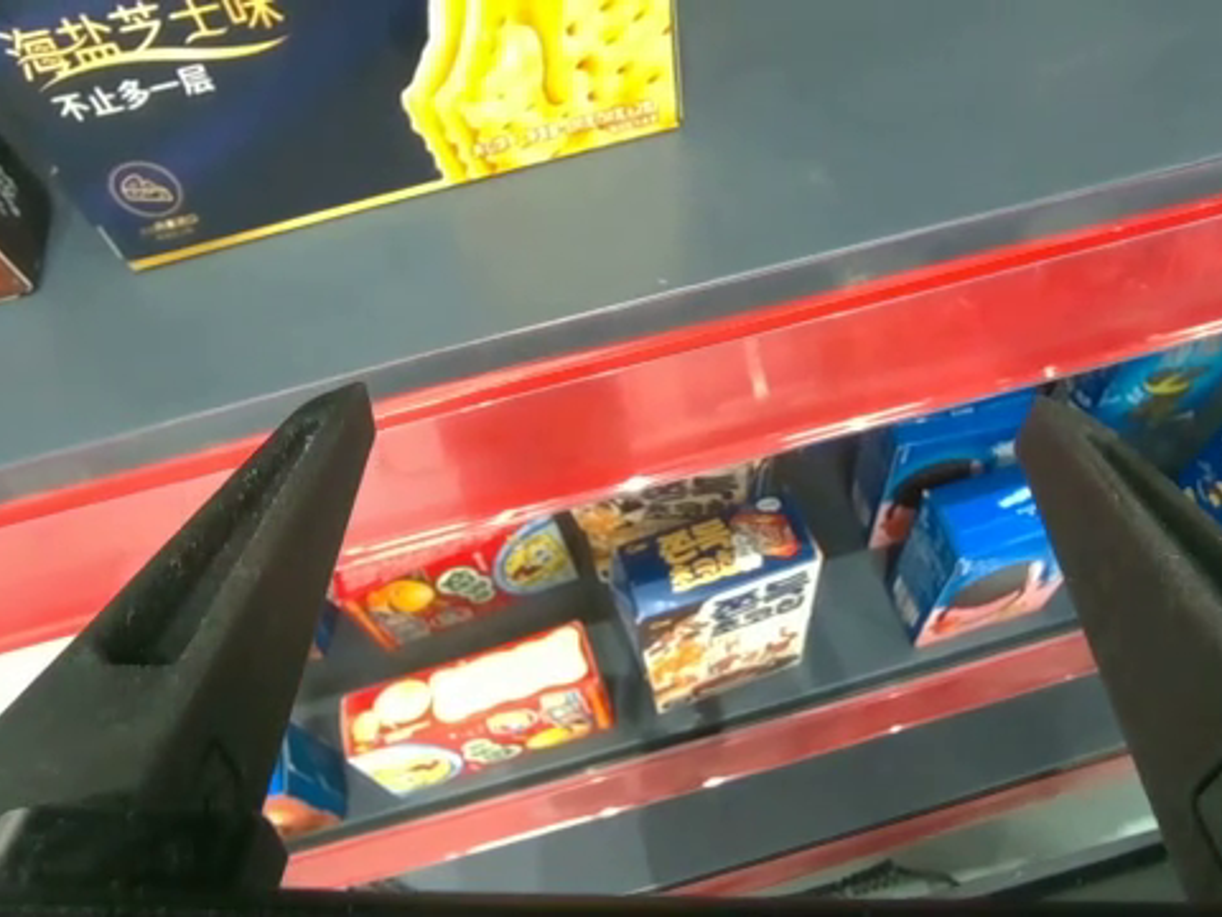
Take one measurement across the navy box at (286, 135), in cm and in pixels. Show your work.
Actual size ≈ 15.1 cm
Edges: (21, 135), (655, 135)
Size in the image = 655 − 21 = 634 px
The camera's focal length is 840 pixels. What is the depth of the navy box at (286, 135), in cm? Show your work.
Distance from the camera = focal length × actual size ÷ size in the image = 840 × 15.1 ÷ 634 = 20.0 cm
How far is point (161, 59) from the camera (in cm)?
18.0
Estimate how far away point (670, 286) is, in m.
0.200
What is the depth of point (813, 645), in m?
0.559
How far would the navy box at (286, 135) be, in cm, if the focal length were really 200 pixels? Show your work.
Distance from the camera = focal length × actual size ÷ size in the image = 200 × 15.1 ÷ 634 = 4.8 cm
